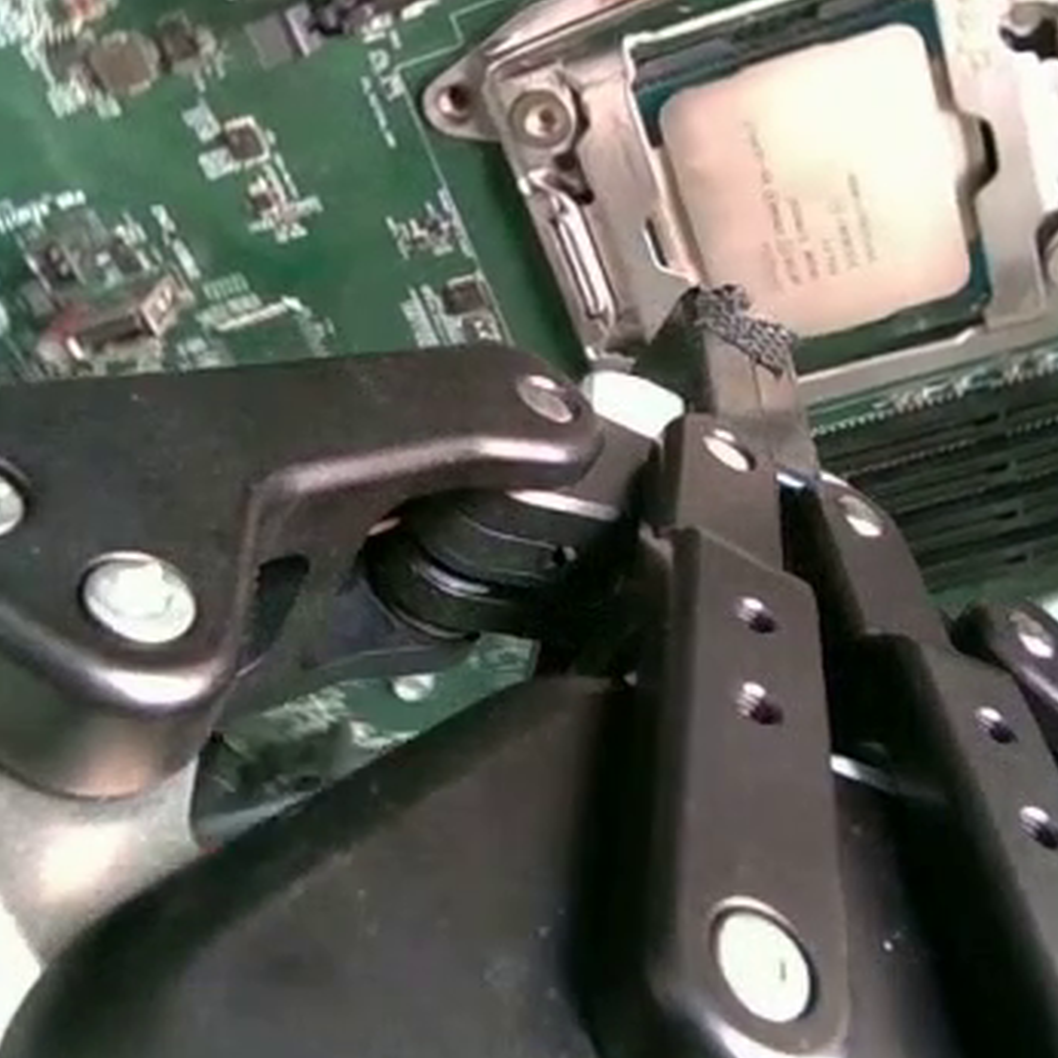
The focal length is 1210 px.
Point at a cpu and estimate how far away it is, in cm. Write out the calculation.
Position in the image: (827, 175)
Endpoints: (695, 232), (962, 143)
Span in the image = √((962 - 695)² + (232 - 143)²) = 281 px
Actual span ≈ 4.1 cm
Distance from the camera = focal length × actual span / span in the image = 1210 × 4.1 / 281 = 17.7 cm
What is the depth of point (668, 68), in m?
0.173
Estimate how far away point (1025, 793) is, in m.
0.088
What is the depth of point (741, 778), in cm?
7.6
